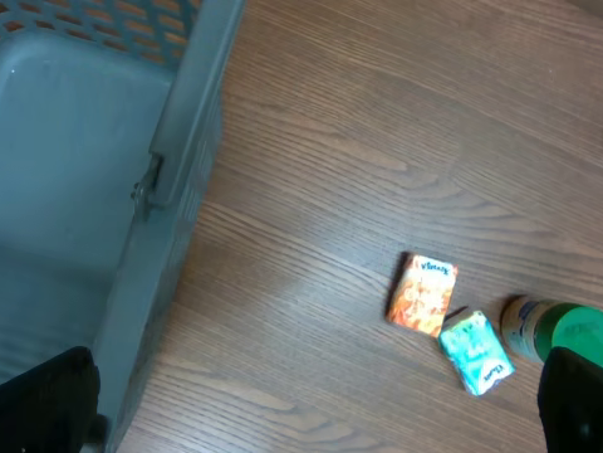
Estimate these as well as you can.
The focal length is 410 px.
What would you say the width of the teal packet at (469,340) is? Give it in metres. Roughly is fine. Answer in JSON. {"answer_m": 0.05}
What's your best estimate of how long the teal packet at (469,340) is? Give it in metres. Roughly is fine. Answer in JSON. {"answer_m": 0.08}
